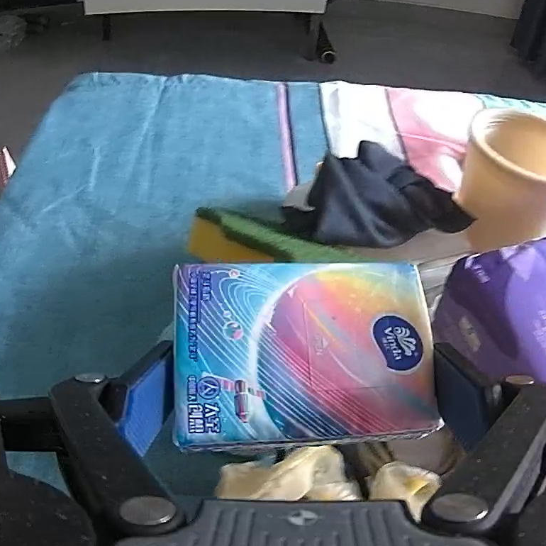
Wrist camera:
Input: Width across the small colourful tissue pack at (286, 354), please.
Output: 6.6 cm.
Input: which is nearer, the beige cup at (498, 187) or the small colourful tissue pack at (286, 354)
Output: The small colourful tissue pack.
Input: What's the distance from my viewpoint to the blue towel at (65, 290)?
Output: 32.1 cm.
